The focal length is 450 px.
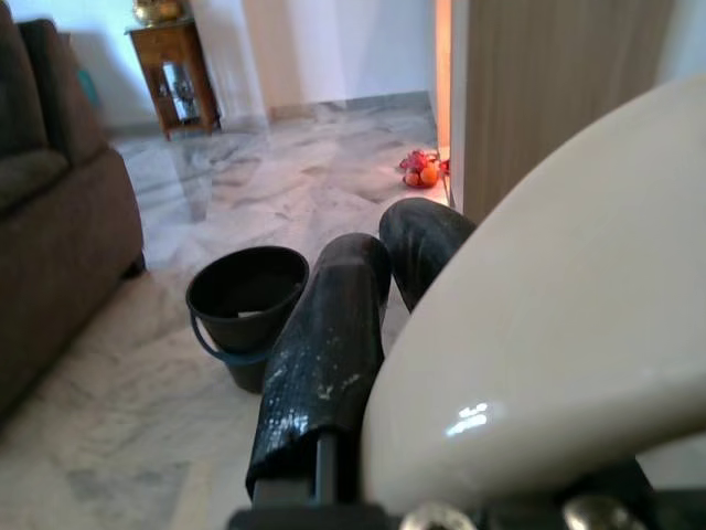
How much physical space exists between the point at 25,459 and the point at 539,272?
1.178m

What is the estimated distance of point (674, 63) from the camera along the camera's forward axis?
91.8 cm

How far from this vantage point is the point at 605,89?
1.005 metres

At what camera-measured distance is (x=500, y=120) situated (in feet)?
3.492

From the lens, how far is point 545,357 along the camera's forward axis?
6.2 centimetres

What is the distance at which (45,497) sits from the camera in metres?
0.852

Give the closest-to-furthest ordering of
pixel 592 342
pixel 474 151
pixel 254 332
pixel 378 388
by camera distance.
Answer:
pixel 592 342 < pixel 378 388 < pixel 254 332 < pixel 474 151

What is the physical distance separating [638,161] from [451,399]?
0.043m

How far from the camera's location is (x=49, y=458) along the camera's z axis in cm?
91.5

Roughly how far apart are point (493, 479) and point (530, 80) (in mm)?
1111

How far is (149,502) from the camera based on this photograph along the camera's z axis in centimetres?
82.4

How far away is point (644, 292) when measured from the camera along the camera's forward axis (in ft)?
0.186

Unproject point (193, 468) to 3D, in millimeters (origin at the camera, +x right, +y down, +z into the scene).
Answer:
(-307, 399, 856)

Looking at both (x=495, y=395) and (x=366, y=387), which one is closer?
(x=495, y=395)

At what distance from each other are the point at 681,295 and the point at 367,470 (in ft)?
0.171

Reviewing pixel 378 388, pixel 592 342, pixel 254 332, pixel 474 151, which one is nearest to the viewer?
pixel 592 342

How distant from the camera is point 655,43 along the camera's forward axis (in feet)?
3.102

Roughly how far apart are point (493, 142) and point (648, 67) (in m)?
0.350

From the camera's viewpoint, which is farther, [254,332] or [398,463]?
[254,332]

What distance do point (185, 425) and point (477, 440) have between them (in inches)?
39.51

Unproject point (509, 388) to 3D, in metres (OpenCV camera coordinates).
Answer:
(0.022, 0.017, 0.061)

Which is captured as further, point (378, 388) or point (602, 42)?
point (602, 42)

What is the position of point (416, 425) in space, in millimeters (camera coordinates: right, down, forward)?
(10, 26, 69)
